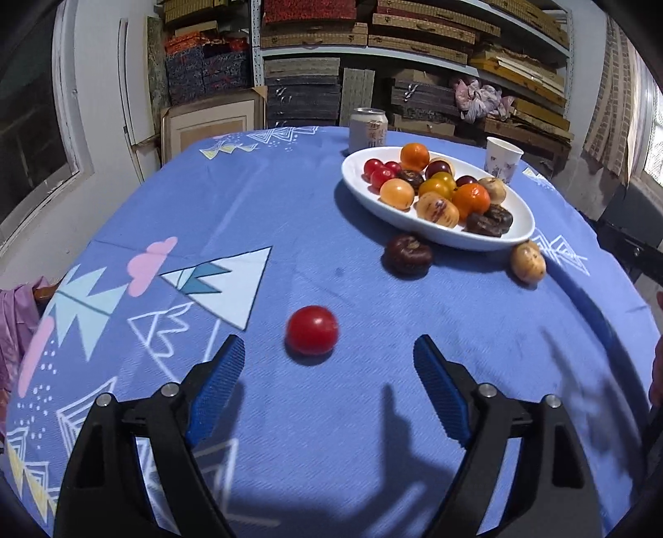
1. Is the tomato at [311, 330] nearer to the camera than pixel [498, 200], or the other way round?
the tomato at [311, 330]
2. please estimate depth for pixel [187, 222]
26.9 cm
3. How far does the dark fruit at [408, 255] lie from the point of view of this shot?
20.0 cm
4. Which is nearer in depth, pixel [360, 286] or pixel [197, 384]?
pixel [197, 384]
